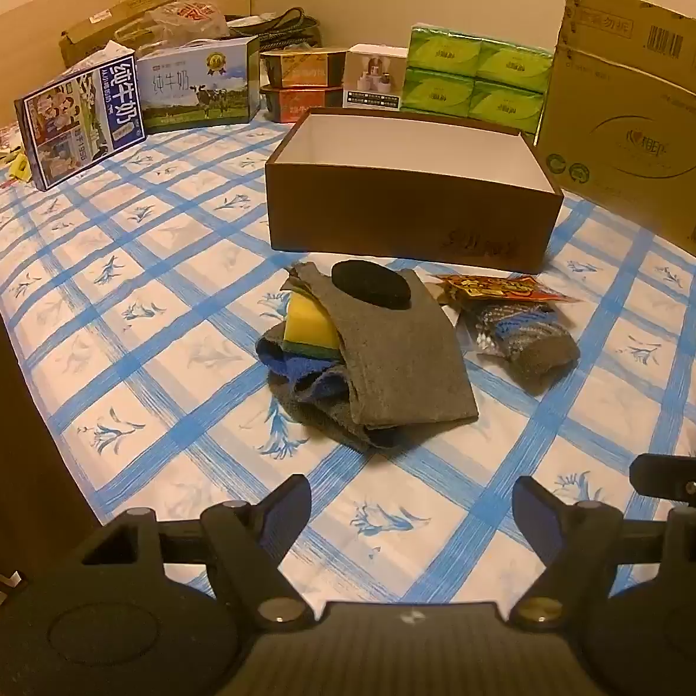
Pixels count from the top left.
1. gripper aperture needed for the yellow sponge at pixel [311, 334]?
1.6in
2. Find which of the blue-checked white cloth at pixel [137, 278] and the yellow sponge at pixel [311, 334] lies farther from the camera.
The blue-checked white cloth
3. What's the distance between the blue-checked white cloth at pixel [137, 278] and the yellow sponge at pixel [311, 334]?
11.8in
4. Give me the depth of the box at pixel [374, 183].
17.7in
